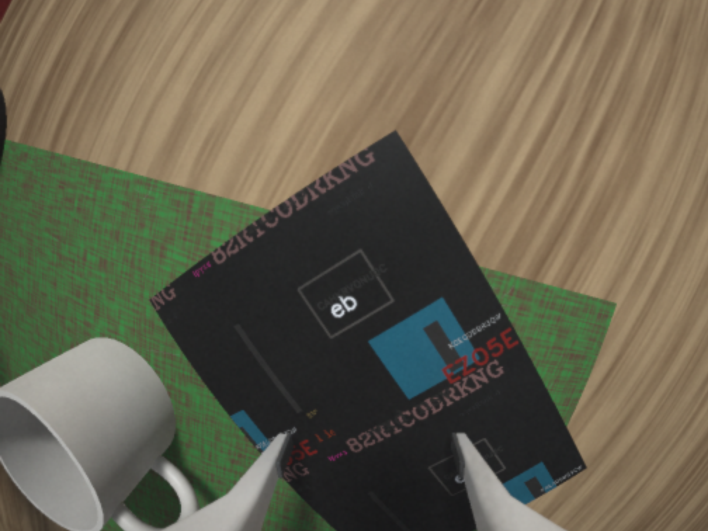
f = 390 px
From the end effector fingertips to the book it is 3.6 cm.
The distance from the fingertips to the mug is 11.8 cm.
The left/right displacement of the spot at pixel <242, 63> relative to the tool tip is 6.0 cm to the left.
The side offset from the fingertips to the spot at pixel <544, 315> works out to 8.1 cm to the right.
To aim directly at the spot at pixel <544, 315>, the end effector must shift, in its own camera frame, up.
